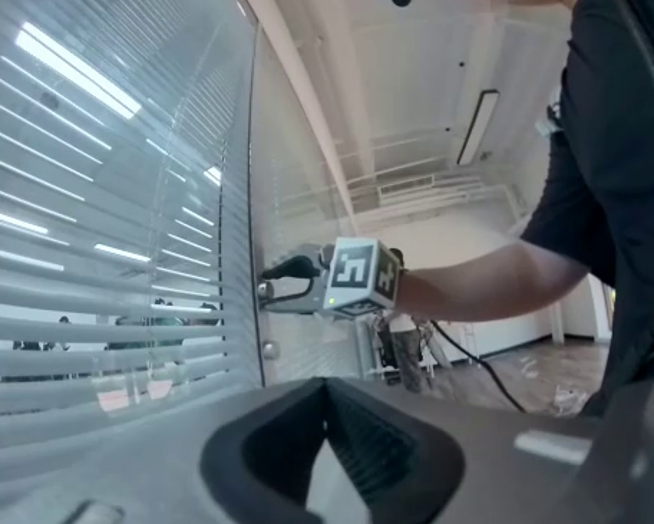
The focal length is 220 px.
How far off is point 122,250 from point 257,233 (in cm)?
24.2

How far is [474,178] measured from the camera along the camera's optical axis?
2860 mm

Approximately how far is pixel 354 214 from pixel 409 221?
0.921m

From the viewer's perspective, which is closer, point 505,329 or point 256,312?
point 256,312

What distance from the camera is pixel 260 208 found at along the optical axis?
42.3cm

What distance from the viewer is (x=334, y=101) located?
6.708 feet

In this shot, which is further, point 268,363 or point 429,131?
point 429,131

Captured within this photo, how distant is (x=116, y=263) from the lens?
151 millimetres

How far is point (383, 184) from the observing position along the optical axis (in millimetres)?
3138

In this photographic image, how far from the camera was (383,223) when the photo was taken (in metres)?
3.520

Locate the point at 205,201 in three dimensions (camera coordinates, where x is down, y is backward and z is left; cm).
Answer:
(-9.0, -28.6, 17.6)

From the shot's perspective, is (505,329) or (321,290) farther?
(505,329)

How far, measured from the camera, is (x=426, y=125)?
239.2 cm

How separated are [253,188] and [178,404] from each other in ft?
1.224

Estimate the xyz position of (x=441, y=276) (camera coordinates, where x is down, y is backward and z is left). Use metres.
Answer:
(0.020, -0.297, -0.165)

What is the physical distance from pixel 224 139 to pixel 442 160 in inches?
136.36

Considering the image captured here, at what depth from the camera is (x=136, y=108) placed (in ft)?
0.581

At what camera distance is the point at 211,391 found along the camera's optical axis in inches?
8.66

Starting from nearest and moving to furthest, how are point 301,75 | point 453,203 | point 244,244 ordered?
point 244,244 → point 301,75 → point 453,203

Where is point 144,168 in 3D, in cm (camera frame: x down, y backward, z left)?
(-11.0, -19.1, 20.7)

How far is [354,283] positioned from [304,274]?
122mm

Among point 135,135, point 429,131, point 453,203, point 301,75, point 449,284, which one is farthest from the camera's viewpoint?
point 453,203

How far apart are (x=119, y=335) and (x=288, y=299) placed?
0.683 ft
